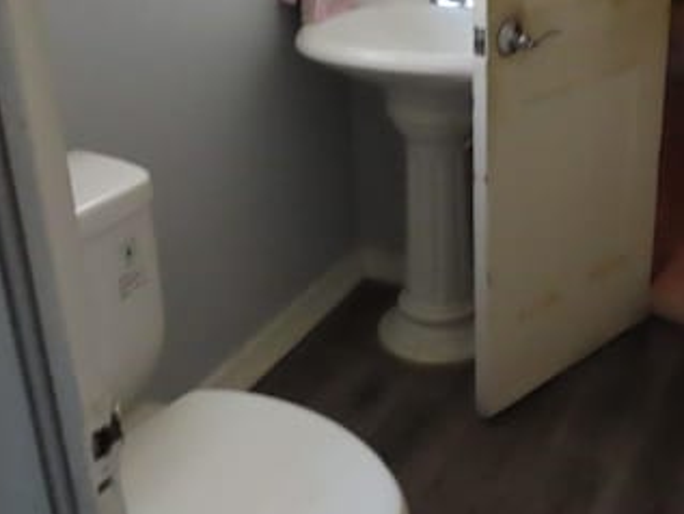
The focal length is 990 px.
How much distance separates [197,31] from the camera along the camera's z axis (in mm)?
2001

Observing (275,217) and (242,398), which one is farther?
(275,217)

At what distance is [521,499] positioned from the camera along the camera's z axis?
6.57ft

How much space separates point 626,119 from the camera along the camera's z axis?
7.22 ft

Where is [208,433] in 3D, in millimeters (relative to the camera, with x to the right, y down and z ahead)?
(-197, 260, 1540)

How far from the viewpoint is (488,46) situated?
5.90 feet

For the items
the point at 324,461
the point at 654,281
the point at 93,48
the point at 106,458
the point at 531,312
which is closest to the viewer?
the point at 106,458

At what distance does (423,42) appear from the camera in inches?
87.5

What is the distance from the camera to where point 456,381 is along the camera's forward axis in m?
2.37

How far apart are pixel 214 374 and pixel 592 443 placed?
84cm

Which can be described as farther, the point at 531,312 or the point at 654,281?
the point at 654,281

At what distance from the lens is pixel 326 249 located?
103 inches

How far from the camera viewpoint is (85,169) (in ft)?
5.07

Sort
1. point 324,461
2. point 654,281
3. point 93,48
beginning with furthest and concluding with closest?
point 654,281 → point 93,48 → point 324,461

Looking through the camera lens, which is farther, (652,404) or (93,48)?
(652,404)

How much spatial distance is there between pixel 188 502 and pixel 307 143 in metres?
1.20

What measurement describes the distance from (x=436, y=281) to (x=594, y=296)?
0.38 m

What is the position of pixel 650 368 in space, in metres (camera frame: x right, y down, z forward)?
(0.74, 0.27, 2.37)

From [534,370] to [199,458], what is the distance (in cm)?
101

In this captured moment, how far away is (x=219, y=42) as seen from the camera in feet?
6.78

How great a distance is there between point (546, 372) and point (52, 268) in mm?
1757

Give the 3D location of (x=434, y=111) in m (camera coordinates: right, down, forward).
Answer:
(0.21, -0.32, 2.17)

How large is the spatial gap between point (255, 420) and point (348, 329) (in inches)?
41.1
